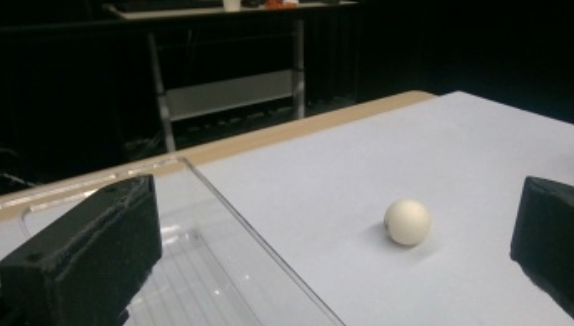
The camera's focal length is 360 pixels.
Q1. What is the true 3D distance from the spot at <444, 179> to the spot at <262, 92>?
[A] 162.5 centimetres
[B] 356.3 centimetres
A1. A

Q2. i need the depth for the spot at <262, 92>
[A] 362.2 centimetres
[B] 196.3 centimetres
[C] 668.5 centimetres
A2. B

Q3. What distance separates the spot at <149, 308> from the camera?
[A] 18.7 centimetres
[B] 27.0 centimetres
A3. B

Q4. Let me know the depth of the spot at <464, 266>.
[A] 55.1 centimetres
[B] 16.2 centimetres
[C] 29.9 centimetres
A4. C

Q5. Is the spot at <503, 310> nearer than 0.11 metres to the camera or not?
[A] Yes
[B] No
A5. B

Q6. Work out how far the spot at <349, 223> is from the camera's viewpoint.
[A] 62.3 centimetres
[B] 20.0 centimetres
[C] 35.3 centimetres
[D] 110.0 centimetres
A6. C

